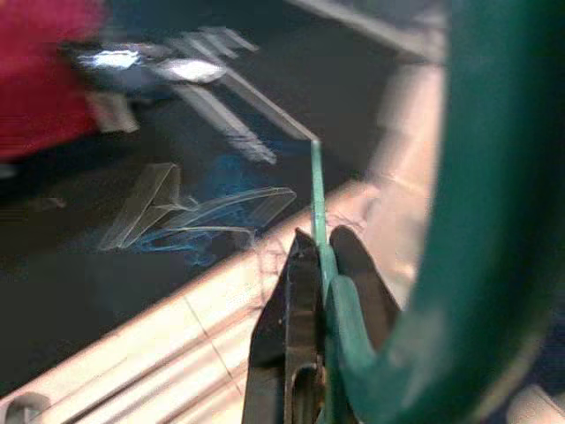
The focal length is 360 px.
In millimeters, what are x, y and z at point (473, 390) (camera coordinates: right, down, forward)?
(42, 40, 81)

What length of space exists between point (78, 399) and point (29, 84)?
0.77 meters

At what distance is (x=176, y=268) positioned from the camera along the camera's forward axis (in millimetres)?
946

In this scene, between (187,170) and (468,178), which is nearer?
(468,178)

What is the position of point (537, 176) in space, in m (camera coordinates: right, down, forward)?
(0.048, -0.007, 0.068)

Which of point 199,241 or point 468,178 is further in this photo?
point 199,241

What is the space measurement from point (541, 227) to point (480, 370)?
34 millimetres

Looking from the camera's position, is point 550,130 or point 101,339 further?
point 101,339

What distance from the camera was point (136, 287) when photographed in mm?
907

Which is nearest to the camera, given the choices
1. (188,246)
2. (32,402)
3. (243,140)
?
(32,402)

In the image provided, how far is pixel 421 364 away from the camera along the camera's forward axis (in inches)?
3.33

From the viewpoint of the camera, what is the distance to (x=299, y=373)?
84mm

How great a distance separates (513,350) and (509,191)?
0.04 metres

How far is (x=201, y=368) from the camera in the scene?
81.3 cm

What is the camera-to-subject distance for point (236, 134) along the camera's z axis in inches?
50.96

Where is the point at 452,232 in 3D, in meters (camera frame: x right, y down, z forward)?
(0.036, 0.004, 0.078)

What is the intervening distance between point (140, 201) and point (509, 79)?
3.680 feet

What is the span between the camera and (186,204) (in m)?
1.08

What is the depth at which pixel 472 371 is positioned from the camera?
0.08 metres

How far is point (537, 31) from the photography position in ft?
0.22

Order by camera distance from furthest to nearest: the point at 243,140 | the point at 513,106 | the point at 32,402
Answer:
the point at 243,140
the point at 32,402
the point at 513,106
